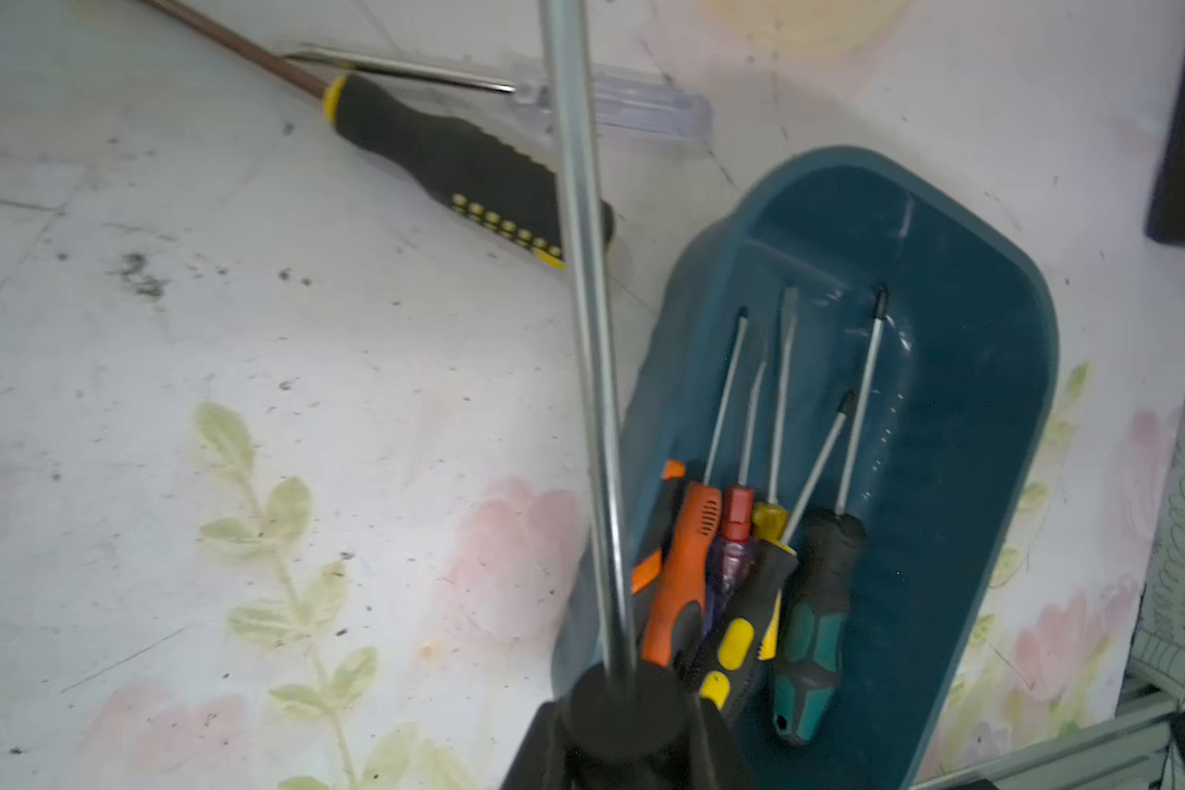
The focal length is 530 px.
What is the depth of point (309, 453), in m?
0.186
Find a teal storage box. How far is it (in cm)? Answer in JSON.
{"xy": [840, 224], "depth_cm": 20.7}
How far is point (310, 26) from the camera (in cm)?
16.5
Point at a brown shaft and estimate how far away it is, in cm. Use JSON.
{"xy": [209, 26], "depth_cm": 15.5}
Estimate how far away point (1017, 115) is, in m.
0.265
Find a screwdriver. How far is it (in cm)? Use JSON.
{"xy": [808, 664], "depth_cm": 24.7}
